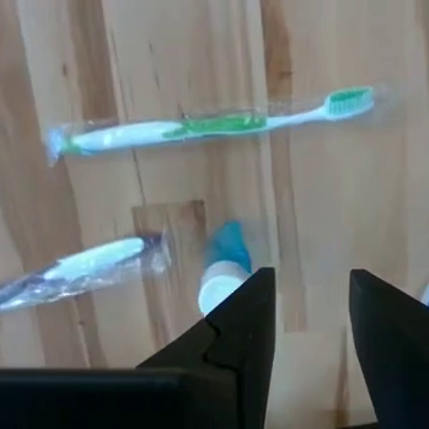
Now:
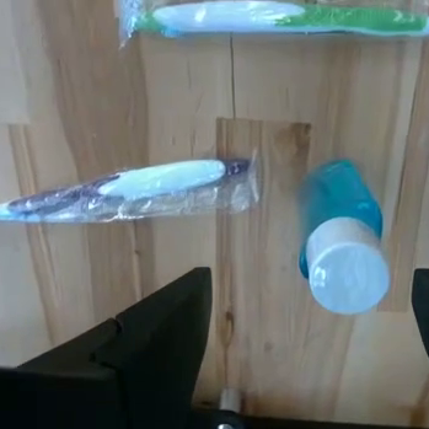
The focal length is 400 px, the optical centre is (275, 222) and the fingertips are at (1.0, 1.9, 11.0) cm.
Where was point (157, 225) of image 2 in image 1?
[96, 296]
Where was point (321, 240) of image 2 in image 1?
[205, 280]
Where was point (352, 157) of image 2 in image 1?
[238, 217]
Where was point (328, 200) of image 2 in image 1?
[220, 253]
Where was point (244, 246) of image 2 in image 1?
[168, 301]
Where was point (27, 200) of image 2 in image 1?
out of view
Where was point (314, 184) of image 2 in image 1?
[212, 243]
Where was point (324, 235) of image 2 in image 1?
[207, 276]
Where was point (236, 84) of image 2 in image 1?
[143, 180]
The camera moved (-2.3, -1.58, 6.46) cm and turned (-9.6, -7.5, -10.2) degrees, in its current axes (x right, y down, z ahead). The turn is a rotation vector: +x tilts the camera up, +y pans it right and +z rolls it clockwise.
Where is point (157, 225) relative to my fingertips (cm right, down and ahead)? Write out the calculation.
Match in image 1: (96, 296)
Lens distortion: small
With the camera's turn undone = (96, 296) rotated by (9.6, 7.5, 10.2) degrees = (153, 200)
Shift in y = 200 - 225 = -25 px
Pixels from centre = 200 - 222 = -22 px
Depth = (focal length × move down - pixels from centre × move ahead) / shift = (400 × (-1.58) - (-22) × 6.46) / (-25) = (-632 - (-142.12)) / (-25) = -489.88 / (-25) = 19.6 cm
Right of the camera = (x - centre x) × depth / focal length = (157 - 275) × 19.6 / 400 = -5.8 cm
Down from the camera = (y - centre y) × depth / focal length = (225 - 222) × 19.6 / 400 = 0.1 cm
From the fingertips = (right, down, depth) - fingertips = (-5.8, 0.1, 19.6) - (1.0, 1.9, 11.0) = (-6.8, -1.8, 8.6) cm
Between the fingers? no
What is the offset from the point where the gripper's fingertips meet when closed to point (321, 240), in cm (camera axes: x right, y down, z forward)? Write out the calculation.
Match in image 1: (205, 280)
Lens distortion: small
With the camera's turn undone = (205, 280) rotated by (9.6, 7.5, 10.2) degrees = (255, 204)
Shift in x = 255 - 321 = -66 px
Pixels from centre = 255 - 275 = -20 px
Depth = (focal length × move right - pixels from centre × move ahead) / shift = (400 × (-2.3) - (-20) × 6.46) / (-66) = (-920 - (-129.2)) / (-66) = -790.8 / (-66) = 12.0 cm
Right of the camera = (x - centre x) × depth / focal length = (321 - 275) × 12.0 / 400 = 1.4 cm
Down from the camera = (y - centre y) × depth / focal length = (240 - 222) × 12.0 / 400 = 0.5 cm
From the fingertips = (right, down, depth) - fingertips = (1.4, 0.5, 12.0) - (1.0, 1.9, 11.0) = (0.4, -1.4, 1.0) cm
Between the fingers? maybe
